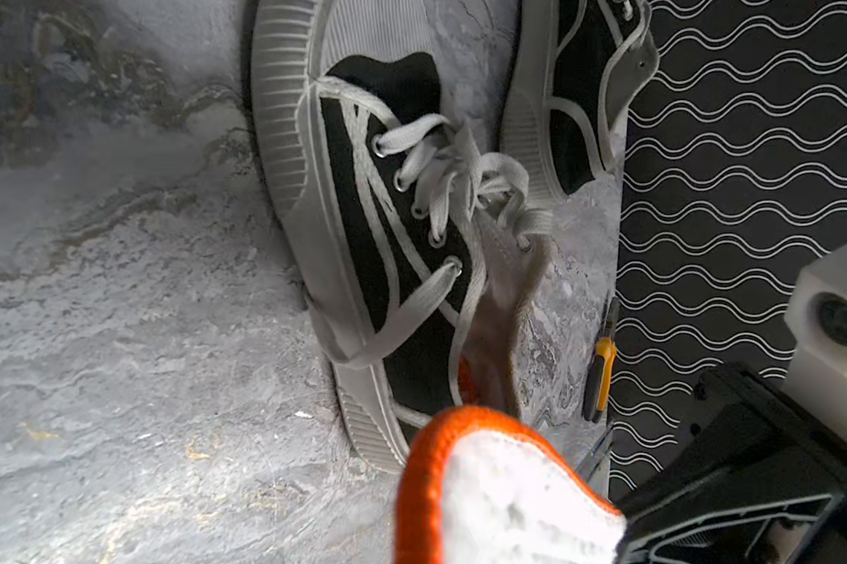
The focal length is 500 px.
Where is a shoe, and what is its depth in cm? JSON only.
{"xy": [588, 57], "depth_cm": 34.0}
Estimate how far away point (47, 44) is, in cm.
14.6
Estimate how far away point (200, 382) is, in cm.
20.1
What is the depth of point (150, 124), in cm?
17.3
